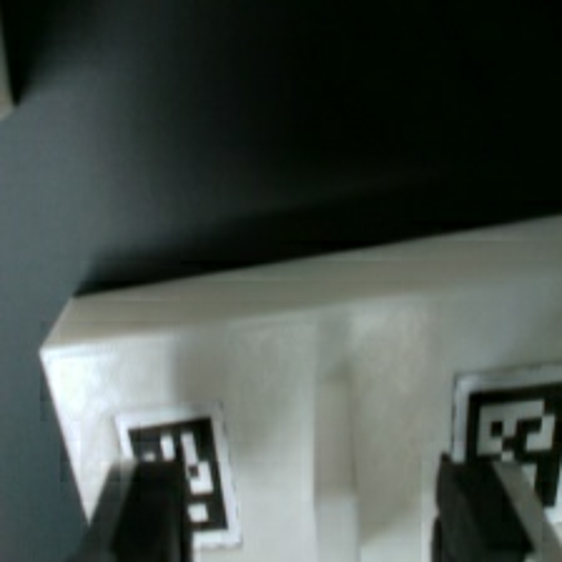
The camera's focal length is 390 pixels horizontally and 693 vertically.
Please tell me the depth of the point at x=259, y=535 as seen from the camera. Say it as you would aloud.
Ten centimetres
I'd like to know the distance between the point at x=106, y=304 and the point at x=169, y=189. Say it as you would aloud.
Two centimetres
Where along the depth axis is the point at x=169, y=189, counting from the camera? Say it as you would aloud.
Nine centimetres
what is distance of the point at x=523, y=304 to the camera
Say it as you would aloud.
Eight centimetres
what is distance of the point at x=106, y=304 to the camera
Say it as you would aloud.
Nine centimetres
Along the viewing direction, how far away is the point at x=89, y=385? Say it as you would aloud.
Nine centimetres
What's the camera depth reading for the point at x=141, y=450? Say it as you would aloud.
Nine centimetres
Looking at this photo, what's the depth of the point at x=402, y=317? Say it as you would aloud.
Eight centimetres
